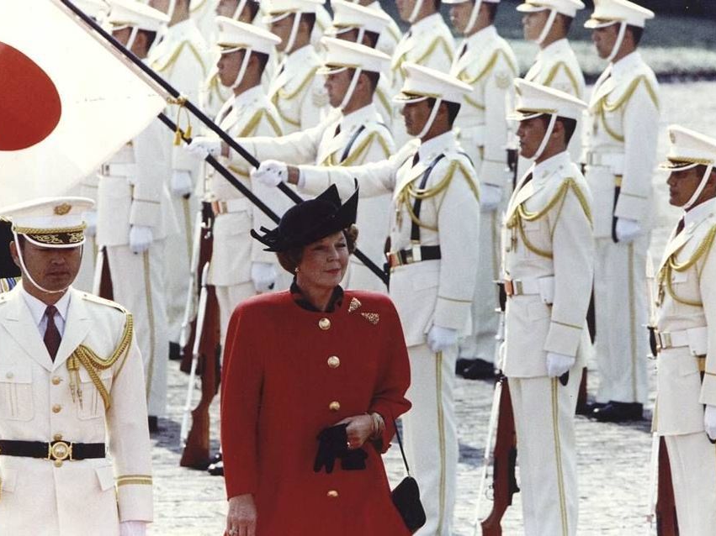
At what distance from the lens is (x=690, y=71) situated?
25117mm

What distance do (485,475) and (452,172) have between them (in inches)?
49.7

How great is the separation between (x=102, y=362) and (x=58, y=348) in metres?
0.14

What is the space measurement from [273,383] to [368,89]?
398 cm

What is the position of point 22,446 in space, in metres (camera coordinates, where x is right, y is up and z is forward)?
(-1.00, -0.53, 6.67)

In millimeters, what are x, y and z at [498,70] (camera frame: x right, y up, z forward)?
(792, 1117, 12674)

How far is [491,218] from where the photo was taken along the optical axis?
41.9ft

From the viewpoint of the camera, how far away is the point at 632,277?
38.9ft

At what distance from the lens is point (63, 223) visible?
6678 mm

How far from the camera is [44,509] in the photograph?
21.9 feet

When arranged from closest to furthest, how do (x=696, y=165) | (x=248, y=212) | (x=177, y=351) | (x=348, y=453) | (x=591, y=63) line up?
(x=348, y=453) → (x=696, y=165) → (x=248, y=212) → (x=177, y=351) → (x=591, y=63)

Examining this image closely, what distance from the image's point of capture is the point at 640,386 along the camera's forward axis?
39.1 ft

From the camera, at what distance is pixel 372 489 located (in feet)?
21.7

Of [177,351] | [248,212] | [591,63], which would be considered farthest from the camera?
[591,63]

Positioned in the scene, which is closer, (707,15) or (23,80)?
(23,80)

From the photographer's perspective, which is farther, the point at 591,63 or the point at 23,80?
the point at 591,63

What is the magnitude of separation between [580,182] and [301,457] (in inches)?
111

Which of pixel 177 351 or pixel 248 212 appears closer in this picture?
pixel 248 212

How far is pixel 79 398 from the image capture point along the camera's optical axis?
6.70 m

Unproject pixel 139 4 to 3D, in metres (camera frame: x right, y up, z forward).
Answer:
(-1.15, 1.39, 11.81)

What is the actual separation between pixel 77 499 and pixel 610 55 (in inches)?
232

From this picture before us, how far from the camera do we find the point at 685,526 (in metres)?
8.78

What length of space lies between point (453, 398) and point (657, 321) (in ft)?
3.65
